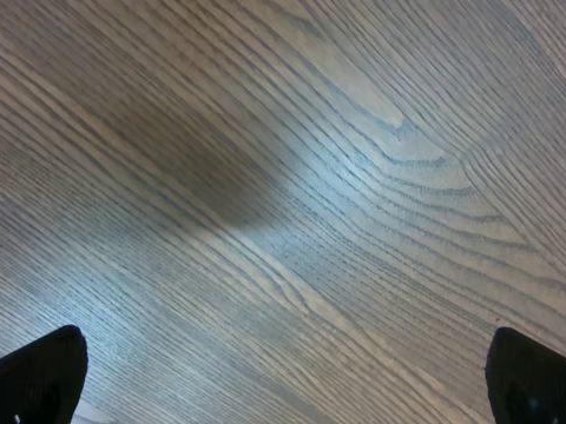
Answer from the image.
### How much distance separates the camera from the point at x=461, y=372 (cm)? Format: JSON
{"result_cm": 29.2}

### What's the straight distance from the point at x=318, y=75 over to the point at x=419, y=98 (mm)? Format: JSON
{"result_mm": 65}

